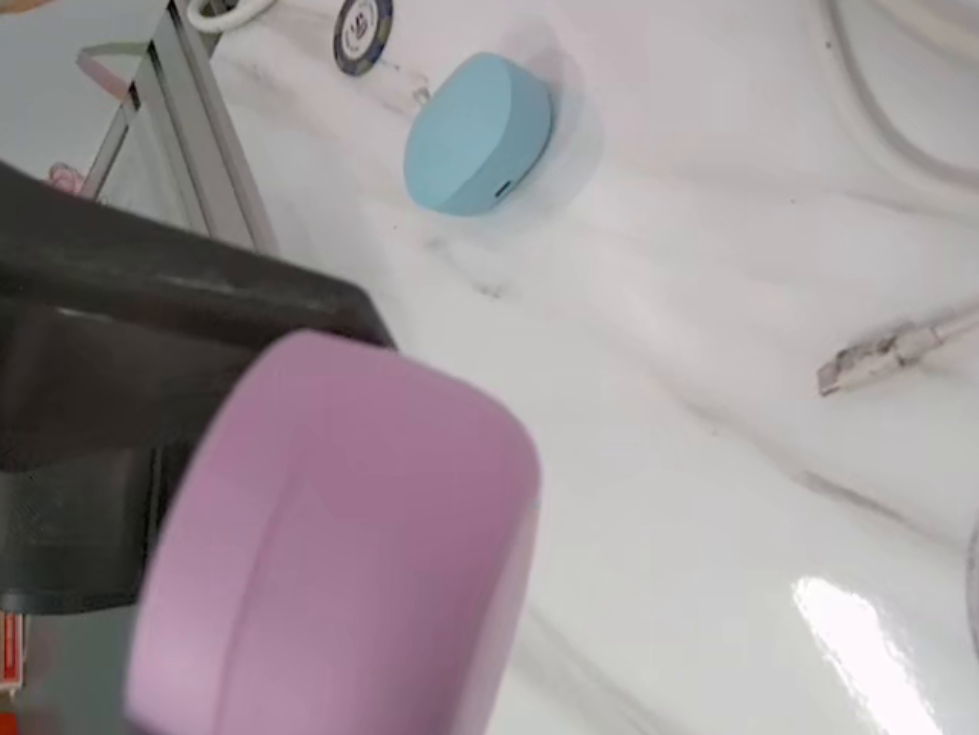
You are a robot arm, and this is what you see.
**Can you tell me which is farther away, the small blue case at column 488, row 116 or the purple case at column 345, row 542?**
the small blue case

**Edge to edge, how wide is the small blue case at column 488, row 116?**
5.7 cm

